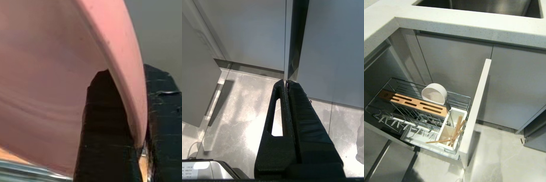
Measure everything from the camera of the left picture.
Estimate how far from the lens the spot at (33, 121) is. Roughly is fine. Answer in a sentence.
The spot at (33, 121) lies at roughly 21 cm from the camera.
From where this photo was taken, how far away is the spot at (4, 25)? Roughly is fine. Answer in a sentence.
From the lens, the spot at (4, 25) is about 19 cm away.
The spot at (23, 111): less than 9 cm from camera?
No
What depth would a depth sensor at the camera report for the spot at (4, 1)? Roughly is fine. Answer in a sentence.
The z-distance from the camera to the spot at (4, 1) is 17 cm.
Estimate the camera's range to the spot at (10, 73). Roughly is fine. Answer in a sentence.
Looking through the camera, the spot at (10, 73) is about 21 cm away.
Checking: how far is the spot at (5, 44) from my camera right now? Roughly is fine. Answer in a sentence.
The spot at (5, 44) is at a depth of 20 cm.
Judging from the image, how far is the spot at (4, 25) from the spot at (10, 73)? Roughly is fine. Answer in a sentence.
The distance separating the spot at (4, 25) and the spot at (10, 73) is roughly 3 cm.
